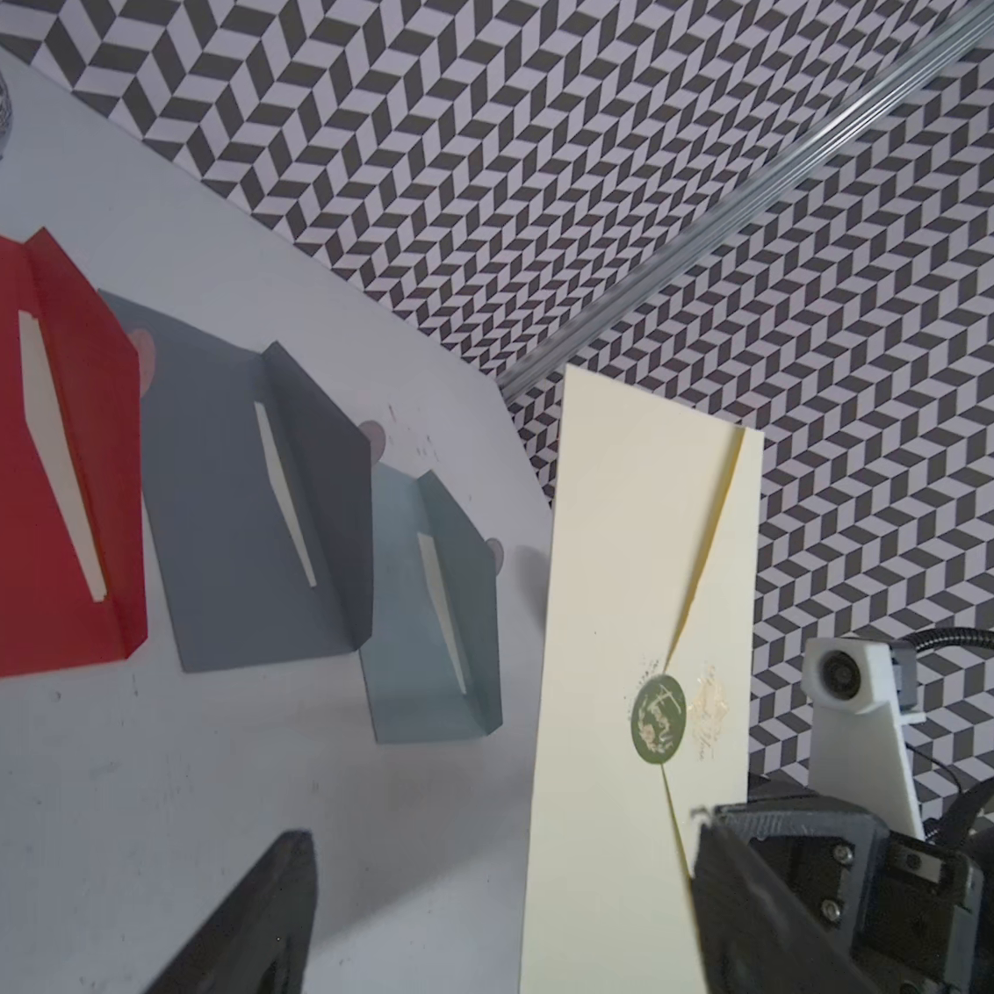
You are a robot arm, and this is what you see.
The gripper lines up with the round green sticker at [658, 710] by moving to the right.
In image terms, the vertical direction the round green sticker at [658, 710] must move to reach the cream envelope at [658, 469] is up.
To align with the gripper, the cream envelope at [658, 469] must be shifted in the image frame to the left.
